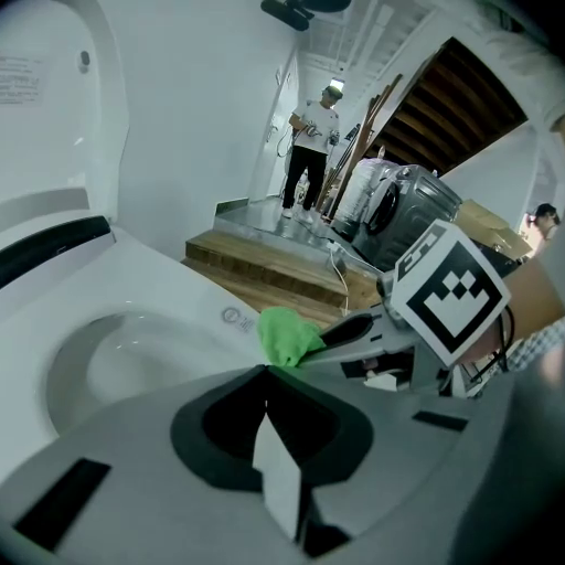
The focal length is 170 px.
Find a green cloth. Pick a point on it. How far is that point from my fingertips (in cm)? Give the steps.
Where the fingertips would meet: at (273, 360), depth ≈ 11.0 cm
Green cloth: at (287, 336), depth ≈ 16.7 cm
Ahead = object depth − fingertip depth = 16.7 − 11.0 = 5.7 cm
Right of the fingertips ≈ 1.8 cm
Down from the fingertips ≈ 0.1 cm
Total distance = √(ahead² + right² + down²) = √(5.7² + 1.8² + 0.1²) = 6.0 cm
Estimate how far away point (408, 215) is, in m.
0.907
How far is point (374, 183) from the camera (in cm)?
147.2
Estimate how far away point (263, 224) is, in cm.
131.4
